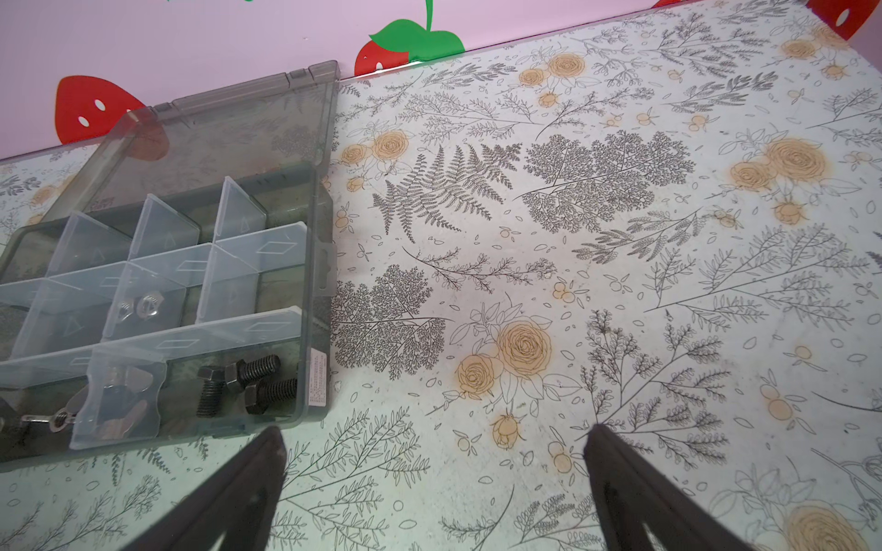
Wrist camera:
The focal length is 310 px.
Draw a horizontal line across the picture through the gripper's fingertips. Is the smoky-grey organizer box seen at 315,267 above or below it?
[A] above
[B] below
A
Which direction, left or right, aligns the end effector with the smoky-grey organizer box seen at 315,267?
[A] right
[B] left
B
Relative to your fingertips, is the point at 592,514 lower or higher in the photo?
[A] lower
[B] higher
A
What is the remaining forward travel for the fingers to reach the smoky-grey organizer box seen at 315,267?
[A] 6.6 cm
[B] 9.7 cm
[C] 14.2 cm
C
